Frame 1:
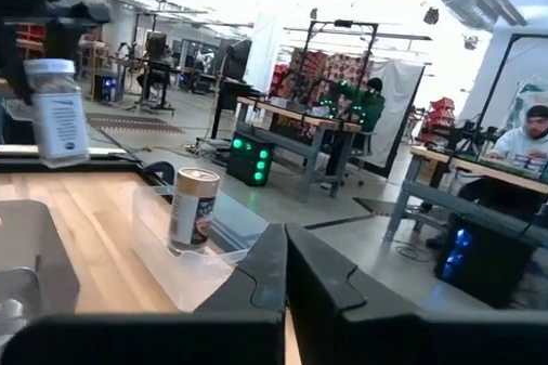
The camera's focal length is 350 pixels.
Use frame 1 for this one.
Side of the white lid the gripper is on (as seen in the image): right
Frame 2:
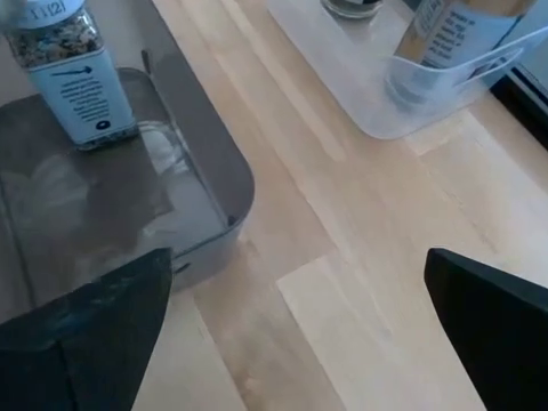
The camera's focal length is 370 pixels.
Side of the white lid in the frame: left.
